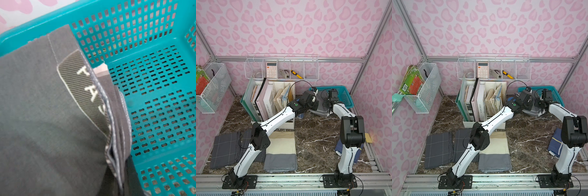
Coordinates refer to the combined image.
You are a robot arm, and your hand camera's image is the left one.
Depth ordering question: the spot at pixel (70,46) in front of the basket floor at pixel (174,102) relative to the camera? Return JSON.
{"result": true}
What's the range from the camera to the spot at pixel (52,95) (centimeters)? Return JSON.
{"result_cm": 11}
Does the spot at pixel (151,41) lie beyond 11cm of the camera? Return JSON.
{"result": true}
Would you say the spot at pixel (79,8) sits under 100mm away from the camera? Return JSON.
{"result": false}
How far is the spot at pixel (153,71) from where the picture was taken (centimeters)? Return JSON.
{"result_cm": 21}
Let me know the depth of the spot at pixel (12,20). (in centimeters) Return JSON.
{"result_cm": 23}
